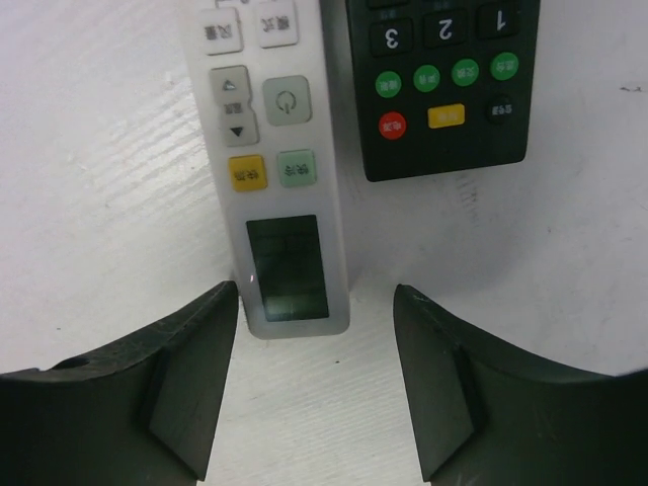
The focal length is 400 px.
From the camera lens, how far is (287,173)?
111 mm

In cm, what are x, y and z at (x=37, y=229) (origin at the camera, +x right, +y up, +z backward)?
(-10.2, 0.4, -14.2)

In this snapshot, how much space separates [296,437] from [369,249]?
0.103 meters

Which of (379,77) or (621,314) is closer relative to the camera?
(379,77)

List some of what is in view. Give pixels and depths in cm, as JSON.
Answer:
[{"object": "black remote", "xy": [440, 82], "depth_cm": 10.3}, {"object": "remote control", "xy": [271, 153], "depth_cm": 11.0}]

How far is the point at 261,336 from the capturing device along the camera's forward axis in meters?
0.138

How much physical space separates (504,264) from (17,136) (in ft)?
0.559

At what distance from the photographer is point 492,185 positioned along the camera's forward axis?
0.429ft

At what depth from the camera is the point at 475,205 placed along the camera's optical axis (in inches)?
5.26

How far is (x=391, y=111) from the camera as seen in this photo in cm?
10.7

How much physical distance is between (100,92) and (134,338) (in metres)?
0.078

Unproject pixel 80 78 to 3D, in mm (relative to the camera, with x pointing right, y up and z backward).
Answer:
(-73, 49, -119)

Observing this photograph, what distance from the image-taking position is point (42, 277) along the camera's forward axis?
15.1 cm

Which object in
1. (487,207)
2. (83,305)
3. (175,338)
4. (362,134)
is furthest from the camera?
(83,305)

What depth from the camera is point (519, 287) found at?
0.482ft

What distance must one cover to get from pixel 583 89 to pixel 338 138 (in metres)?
0.074

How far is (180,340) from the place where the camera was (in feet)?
0.297
